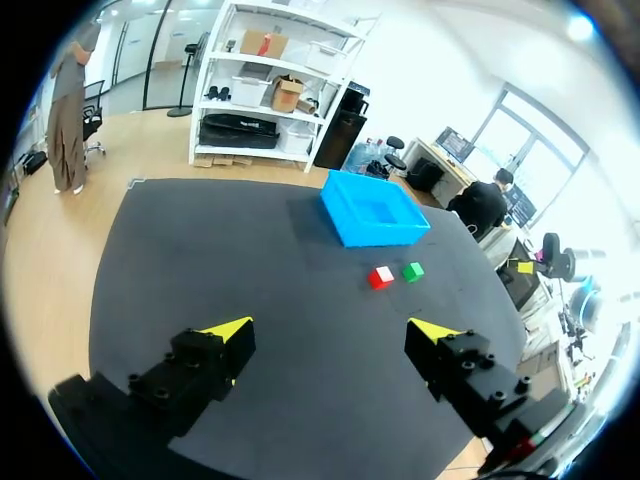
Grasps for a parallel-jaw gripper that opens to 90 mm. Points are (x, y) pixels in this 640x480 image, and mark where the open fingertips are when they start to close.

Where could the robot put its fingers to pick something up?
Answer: [[367, 264], [388, 297]]

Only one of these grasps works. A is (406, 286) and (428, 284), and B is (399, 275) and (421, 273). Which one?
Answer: B

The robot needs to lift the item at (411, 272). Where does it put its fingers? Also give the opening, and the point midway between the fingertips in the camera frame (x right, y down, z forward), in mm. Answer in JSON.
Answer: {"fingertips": [[405, 264], [418, 284]], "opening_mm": 52, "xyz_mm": [177, 65, 425]}

